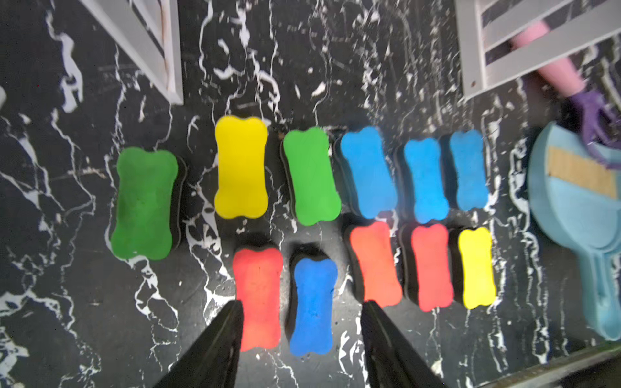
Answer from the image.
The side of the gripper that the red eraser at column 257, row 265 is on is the left.
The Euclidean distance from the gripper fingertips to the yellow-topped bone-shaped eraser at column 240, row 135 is 12 centimeters.
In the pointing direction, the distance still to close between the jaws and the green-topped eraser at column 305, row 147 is 11 centimeters.
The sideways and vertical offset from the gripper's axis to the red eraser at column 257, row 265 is 4 centimeters to the left and 3 centimeters down.
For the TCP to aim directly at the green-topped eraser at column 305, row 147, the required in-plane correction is 0 centimeters to the right and 4 centimeters up.
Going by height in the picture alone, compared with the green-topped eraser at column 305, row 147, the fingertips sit lower.
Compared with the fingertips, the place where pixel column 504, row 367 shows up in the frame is lower.
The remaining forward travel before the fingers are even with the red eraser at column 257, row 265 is 6 centimeters.
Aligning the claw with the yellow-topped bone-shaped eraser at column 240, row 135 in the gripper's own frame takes 5 centimeters to the left and 5 centimeters up.
